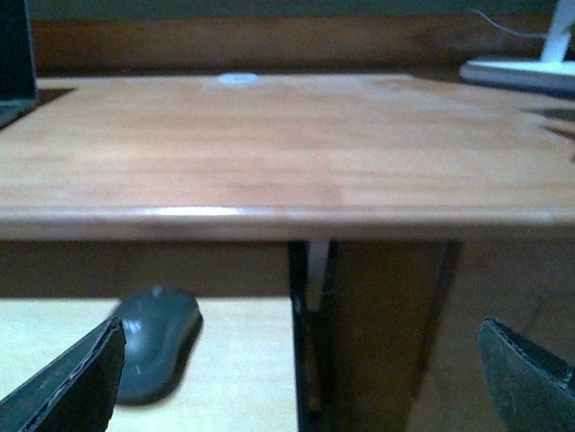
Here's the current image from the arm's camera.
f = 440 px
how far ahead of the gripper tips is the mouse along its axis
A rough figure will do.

Around 120mm.

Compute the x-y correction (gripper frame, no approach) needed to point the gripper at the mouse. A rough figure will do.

73mm to the left / 117mm down.

